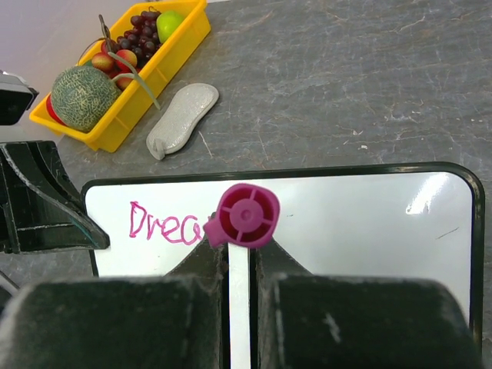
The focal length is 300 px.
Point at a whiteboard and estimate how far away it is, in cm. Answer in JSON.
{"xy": [390, 224], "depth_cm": 17.8}
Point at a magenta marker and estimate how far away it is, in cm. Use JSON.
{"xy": [244, 221], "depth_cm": 8.2}
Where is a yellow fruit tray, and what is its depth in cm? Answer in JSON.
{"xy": [115, 126], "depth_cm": 52.2}
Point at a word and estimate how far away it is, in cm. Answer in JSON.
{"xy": [167, 226], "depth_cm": 23.9}
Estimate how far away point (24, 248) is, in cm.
26.7
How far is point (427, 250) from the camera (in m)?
0.172
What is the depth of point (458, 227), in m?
0.165
